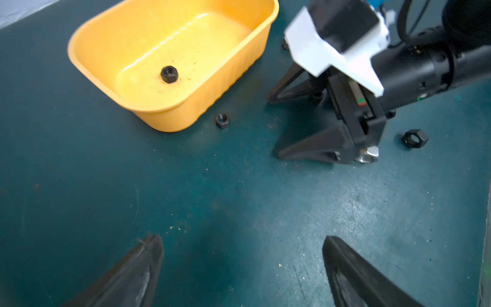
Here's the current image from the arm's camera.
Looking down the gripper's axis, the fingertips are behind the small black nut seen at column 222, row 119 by 6 inches.
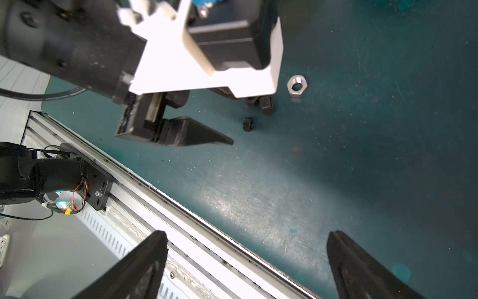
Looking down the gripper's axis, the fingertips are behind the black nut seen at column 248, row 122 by 7 inches.
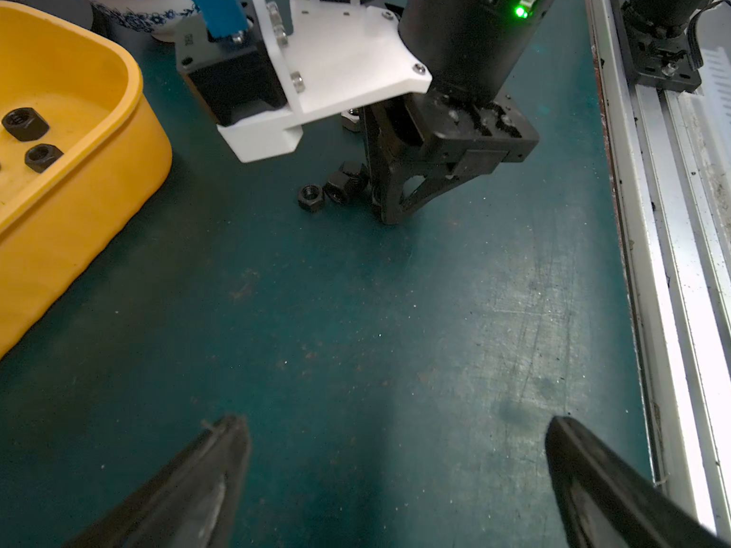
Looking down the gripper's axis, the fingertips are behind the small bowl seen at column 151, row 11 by 9 inches.
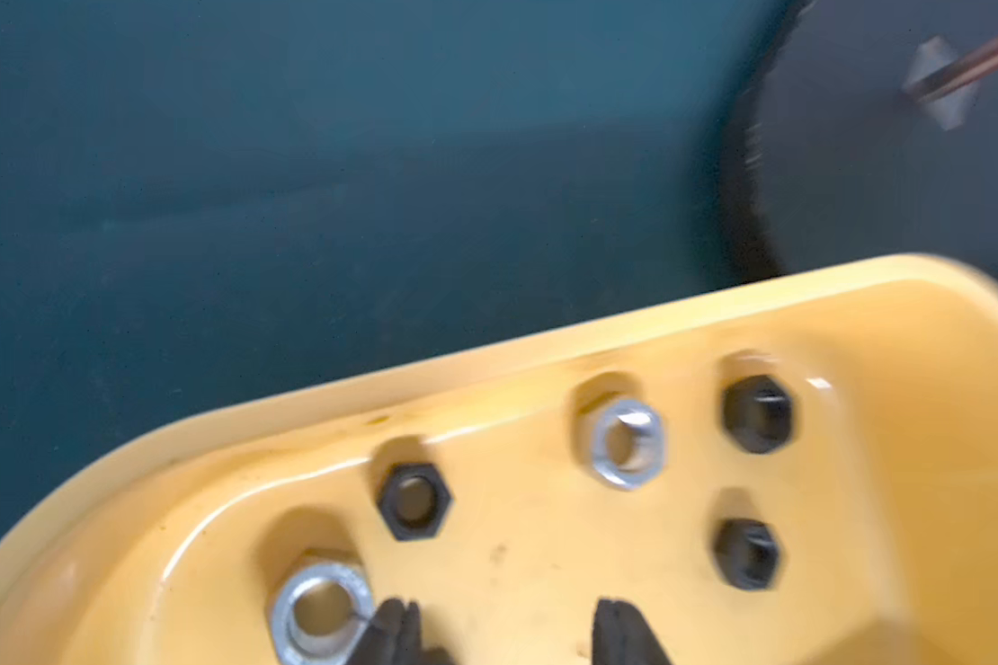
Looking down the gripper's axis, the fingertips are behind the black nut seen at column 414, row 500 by 2 inches.
